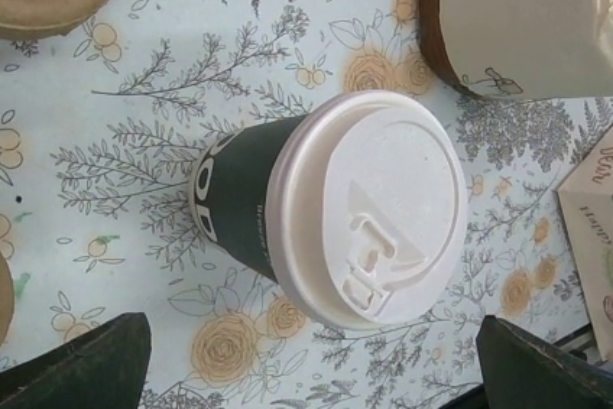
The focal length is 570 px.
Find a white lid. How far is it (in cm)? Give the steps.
Location: (367, 184)
Edges: (366, 93), (366, 327)
Size in the image = 327 - 93 = 234 px
Actual size: about 8.2 cm
Depth = focal length * actual size / size in the image = 570 * 8.2 / 234 = 20.0 cm
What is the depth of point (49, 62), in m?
0.234
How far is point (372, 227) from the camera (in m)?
0.198
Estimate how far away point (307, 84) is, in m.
0.309
